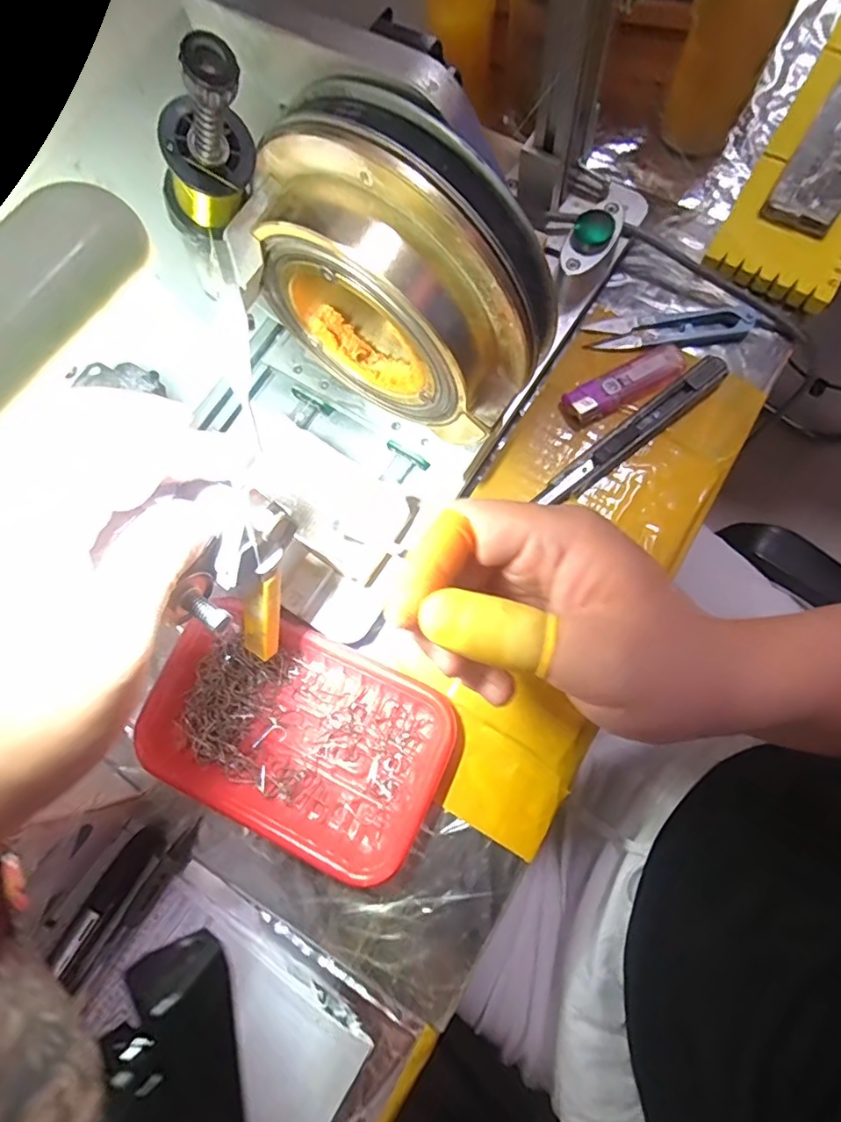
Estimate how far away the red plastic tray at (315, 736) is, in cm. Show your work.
Opposite edges: (160, 671), (430, 808)
Actual size ≈ 17.0 cm
Apparent size = √((430 - 160)² + (808 - 671)²) = 303 px
Focal length ≈ 540 px
Distance from the camera = focal length × actual size / apparent size = 540 × 17.0 / 303 = 30.3 cm
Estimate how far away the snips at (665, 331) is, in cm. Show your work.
Opposite edges: (596, 342), (755, 326)
Actual size ≈ 10.4 cm
Apparent size = √((755 - 596)² + (342 - 326)²) = 160 px
Distance from the camera = focal length × actual size / apparent size = 540 × 10.4 / 160 = 35.1 cm
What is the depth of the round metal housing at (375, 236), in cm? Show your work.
Opposite edges: (263, 138), (527, 383)
Actual size ≈ 12.9 cm
Apparent size = √((527 - 263)² + (383 - 138)²) = 360 px
Distance from the camera = focal length × actual size / apparent size = 540 × 12.9 / 360 = 19.4 cm
